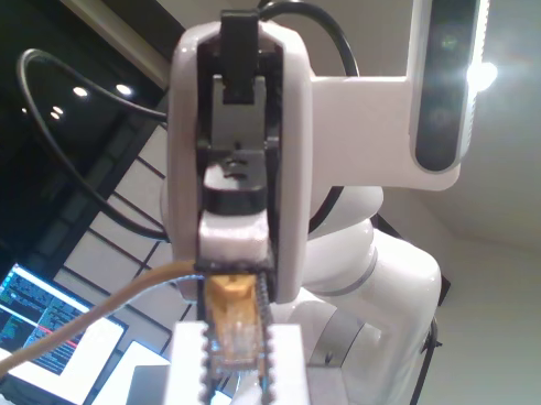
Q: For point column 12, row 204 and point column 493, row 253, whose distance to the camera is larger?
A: Point column 493, row 253.
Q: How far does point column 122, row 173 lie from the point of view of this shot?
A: About 263 centimeters.
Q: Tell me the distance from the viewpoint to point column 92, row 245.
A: About 230 centimeters.
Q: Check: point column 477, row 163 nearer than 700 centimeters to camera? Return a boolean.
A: True
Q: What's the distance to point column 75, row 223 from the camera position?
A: About 232 centimeters.
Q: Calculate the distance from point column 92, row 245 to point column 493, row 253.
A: About 219 centimeters.
